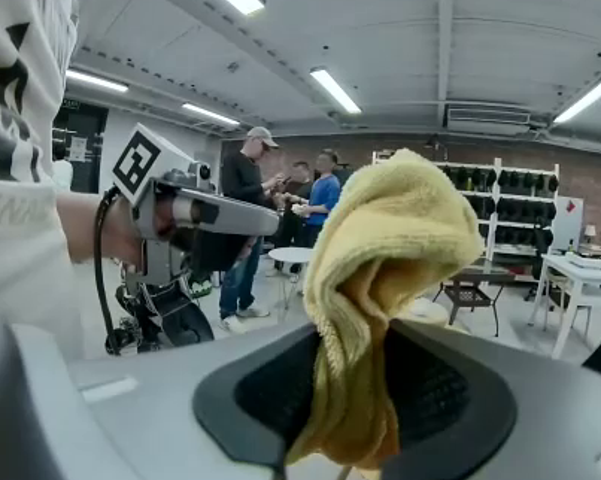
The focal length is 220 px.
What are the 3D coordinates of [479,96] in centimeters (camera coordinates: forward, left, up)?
(190.6, -224.3, 185.1)

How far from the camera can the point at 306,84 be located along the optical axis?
277.2 centimetres

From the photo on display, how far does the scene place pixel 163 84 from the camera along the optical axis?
2982mm

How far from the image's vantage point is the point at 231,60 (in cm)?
239.2

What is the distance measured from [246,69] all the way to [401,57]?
80.65 inches

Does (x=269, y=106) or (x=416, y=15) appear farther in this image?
(x=269, y=106)

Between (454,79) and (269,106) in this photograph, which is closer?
(454,79)

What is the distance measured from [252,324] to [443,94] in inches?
140.82

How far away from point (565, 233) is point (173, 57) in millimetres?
6335

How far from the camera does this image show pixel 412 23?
3.986 ft

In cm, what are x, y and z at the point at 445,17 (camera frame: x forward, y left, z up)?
(99.5, -104.7, 177.7)

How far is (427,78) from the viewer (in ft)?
6.34

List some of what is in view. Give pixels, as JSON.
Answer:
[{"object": "cloth", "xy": [373, 283]}]

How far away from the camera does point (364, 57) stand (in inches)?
74.56

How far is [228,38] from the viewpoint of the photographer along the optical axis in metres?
1.74

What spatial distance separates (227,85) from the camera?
10.305ft

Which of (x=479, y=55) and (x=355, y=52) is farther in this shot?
(x=355, y=52)

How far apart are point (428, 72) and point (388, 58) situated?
51.4 cm
